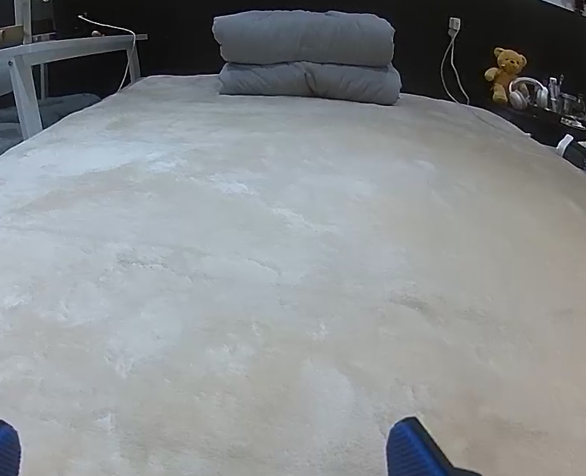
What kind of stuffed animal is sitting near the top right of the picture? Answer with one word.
Bear
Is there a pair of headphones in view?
Yes, there is a pair of headphones on the right side.
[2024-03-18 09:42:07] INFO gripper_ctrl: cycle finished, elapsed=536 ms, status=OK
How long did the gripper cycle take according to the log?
The gripper cycle took 536 ms.
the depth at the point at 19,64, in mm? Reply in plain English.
The camera is separated from the point at 19,64 by 986 mm.
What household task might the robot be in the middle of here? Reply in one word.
Bedmaking
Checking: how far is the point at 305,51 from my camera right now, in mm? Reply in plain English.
The point at 305,51 sits 1437 mm from the camera.
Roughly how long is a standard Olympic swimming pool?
50 metres
